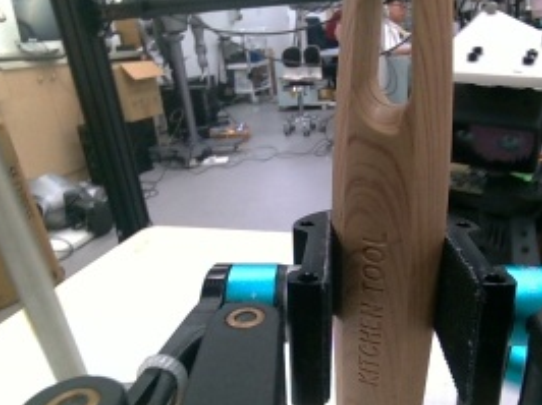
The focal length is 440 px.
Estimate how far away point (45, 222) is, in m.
2.182
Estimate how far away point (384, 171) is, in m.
0.086
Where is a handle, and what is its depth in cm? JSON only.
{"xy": [390, 171], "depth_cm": 8.6}
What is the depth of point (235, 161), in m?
3.359
